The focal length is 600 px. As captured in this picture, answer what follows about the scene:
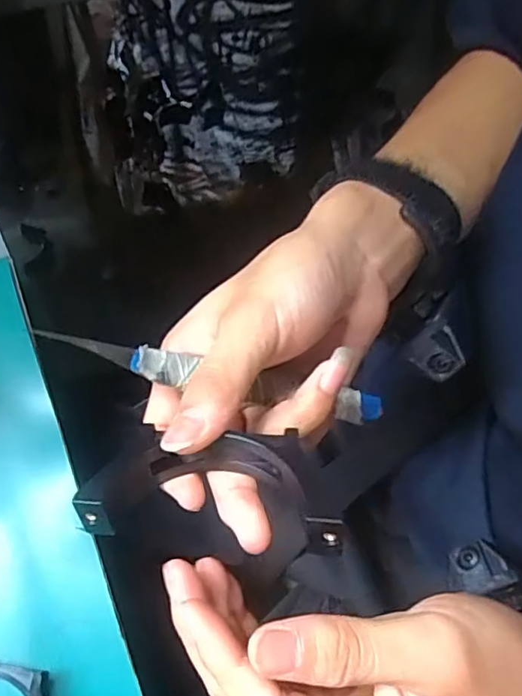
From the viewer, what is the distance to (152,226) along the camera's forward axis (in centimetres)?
108.7

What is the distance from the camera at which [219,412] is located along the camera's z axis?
216mm

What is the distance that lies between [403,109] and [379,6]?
188 mm

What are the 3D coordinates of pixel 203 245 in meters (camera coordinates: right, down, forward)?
(-0.112, -0.178, 1.127)

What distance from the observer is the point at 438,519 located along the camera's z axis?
1.384 feet

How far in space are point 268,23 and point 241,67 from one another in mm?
105

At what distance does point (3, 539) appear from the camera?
360 mm

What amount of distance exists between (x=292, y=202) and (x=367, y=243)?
35.93 inches

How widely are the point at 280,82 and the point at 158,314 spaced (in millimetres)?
496

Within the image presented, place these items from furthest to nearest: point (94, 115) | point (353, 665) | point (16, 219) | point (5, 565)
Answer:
point (94, 115)
point (16, 219)
point (5, 565)
point (353, 665)

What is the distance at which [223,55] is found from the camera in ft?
4.065

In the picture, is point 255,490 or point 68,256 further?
point 68,256

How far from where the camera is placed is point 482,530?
0.395m

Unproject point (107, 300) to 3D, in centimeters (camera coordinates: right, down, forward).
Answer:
(-28.2, -8.1, 107.8)

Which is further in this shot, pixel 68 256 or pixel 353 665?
pixel 68 256

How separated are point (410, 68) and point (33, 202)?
740mm

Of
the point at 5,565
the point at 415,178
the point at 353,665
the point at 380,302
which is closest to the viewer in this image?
the point at 353,665

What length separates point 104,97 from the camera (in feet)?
3.713

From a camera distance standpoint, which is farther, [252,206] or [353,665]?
[252,206]

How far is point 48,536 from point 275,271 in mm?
243

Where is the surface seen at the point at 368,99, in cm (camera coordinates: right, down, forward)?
(18.4, -44.4, 124.4)

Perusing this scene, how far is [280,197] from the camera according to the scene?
116.1 centimetres

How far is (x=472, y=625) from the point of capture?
0.188 m
